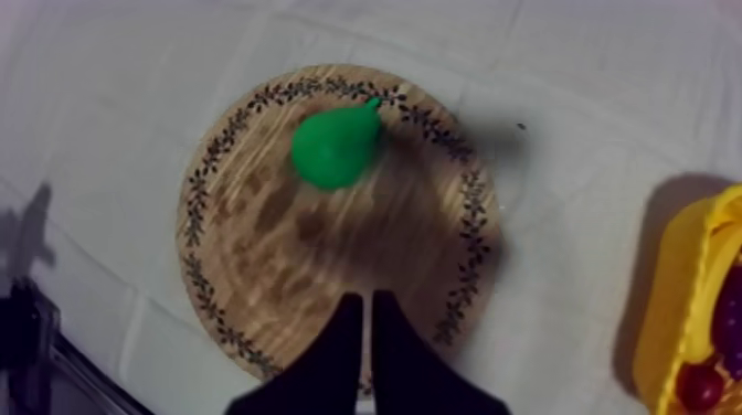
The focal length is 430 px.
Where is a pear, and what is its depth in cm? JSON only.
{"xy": [335, 144], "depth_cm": 33.4}
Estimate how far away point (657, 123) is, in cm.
34.3
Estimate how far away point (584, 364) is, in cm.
34.2
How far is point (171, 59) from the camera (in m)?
0.426
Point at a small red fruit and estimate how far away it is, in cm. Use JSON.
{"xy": [700, 386], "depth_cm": 28.7}
